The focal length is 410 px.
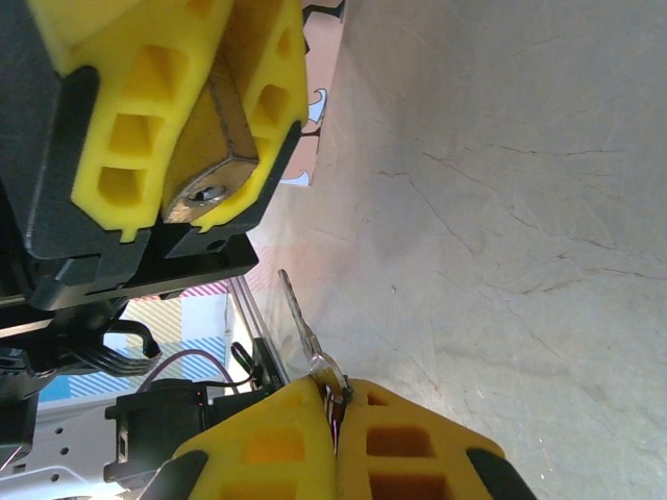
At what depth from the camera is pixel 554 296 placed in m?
0.131

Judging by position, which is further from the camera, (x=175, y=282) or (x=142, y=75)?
(x=175, y=282)

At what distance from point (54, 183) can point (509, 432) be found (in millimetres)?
160

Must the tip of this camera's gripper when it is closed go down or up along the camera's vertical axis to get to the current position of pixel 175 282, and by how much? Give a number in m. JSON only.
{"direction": "up", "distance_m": 0.026}

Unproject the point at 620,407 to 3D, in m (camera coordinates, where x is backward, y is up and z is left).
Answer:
(-0.113, -0.044, -0.081)

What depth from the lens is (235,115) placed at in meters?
0.082

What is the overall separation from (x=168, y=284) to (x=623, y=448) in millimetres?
136

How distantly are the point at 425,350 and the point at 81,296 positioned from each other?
148 mm

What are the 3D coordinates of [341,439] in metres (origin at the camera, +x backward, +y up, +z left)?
(-0.066, -0.030, -0.002)

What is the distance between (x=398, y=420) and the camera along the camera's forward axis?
0.072 m

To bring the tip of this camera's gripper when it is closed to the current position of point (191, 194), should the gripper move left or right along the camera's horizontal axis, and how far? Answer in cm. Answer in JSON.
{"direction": "left", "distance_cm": 3.1}

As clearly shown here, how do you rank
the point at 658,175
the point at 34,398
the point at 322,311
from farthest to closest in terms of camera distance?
the point at 322,311
the point at 34,398
the point at 658,175

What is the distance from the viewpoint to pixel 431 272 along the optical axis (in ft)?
0.617

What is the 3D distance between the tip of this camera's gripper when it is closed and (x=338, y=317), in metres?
0.193

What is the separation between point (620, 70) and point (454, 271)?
90 millimetres

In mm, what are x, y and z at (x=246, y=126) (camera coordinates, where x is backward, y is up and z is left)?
(-83, 25, 17)

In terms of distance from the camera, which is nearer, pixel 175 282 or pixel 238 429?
pixel 238 429

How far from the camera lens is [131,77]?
69 mm

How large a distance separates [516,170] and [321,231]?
17.8cm

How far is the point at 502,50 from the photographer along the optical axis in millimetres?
145

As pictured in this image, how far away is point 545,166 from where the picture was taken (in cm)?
13.1

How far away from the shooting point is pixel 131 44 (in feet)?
0.216

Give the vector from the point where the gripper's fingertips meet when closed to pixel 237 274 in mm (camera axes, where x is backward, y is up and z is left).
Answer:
(-49, 27, 33)

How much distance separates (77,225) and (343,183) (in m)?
0.201

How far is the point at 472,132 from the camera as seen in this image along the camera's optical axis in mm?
161

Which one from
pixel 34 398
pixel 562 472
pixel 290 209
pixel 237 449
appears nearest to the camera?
pixel 237 449
